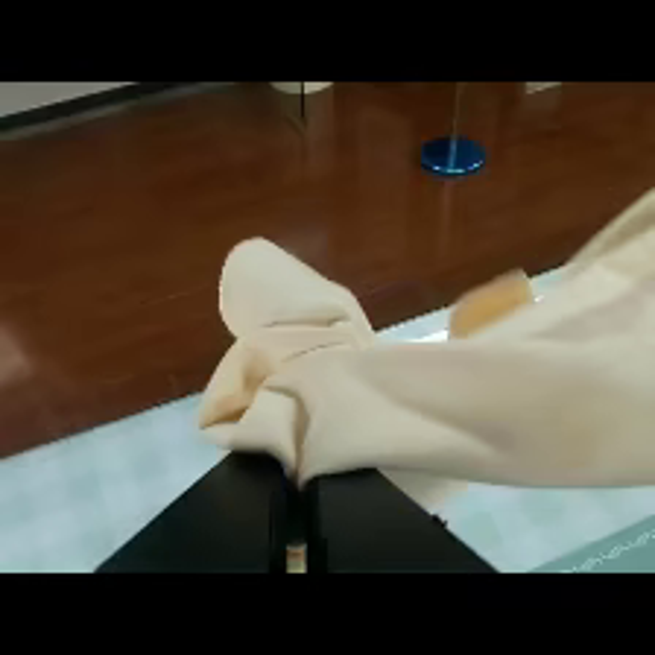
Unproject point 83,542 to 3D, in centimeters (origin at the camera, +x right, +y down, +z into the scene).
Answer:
(-23.9, 22.0, 75.8)

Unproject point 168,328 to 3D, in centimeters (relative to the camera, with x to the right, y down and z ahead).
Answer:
(-34.4, -2.5, 176.7)

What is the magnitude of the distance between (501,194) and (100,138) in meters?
1.330

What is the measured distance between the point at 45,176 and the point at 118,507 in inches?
67.62

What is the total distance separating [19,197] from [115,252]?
438 mm

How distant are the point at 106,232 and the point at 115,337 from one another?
427 millimetres

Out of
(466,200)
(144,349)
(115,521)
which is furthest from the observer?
(466,200)

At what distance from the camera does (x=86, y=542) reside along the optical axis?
0.758 meters

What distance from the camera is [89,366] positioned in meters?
1.689

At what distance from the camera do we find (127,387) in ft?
5.420

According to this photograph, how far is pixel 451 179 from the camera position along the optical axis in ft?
7.102

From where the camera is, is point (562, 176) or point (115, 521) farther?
point (562, 176)

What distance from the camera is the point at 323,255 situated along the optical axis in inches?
76.76

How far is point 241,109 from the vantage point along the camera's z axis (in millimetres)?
2492

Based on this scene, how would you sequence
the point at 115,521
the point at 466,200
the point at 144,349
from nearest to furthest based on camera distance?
the point at 115,521, the point at 144,349, the point at 466,200

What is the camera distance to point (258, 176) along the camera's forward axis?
87.17 inches

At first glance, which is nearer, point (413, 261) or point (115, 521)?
point (115, 521)

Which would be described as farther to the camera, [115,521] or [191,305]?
[191,305]

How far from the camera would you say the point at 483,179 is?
7.078 feet

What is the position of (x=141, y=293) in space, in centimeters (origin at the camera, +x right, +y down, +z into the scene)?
(-43.0, -11.9, 185.4)

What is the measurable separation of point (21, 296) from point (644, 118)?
80.55 inches

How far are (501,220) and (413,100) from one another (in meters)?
0.713

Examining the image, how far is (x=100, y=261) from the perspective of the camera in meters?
1.945
